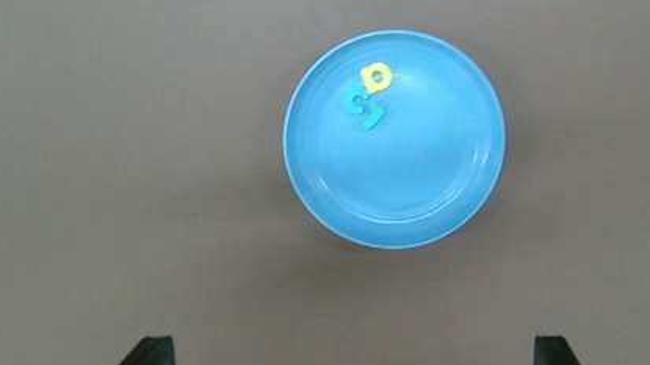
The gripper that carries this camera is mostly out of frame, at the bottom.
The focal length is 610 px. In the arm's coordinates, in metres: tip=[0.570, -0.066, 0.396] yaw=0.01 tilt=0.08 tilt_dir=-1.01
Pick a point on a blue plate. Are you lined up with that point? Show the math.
Blue plate: at (395, 121)
Where the gripper would land: (364, 119)
Error right in the image ≈ 0.028 m
Error up in the image ≈ -0.003 m
Image right, in the arm's axes = (cos(yaw), sin(yaw)) = (cos(0.01), sin(0.01)) = (1.000, 0.010)
Image up, in the arm's axes = (-sin(yaw), cos(yaw)) = (-0.010, 1.000)
Move = error right * image right + error up * image up = 0.028 * (1.000, 0.010) + (-0.003) * (-0.010, 1.000) = (0.028, -0.003) m
Target = tip + move = (0.570, -0.066) + (0.028, -0.003) = (0.598, -0.069) m
Distance to move = sqrt(0.028^2 + (-0.003)^2) = 0.028 m
Lined up (within 0.02 m)? 0.028 >= 0.02, so no
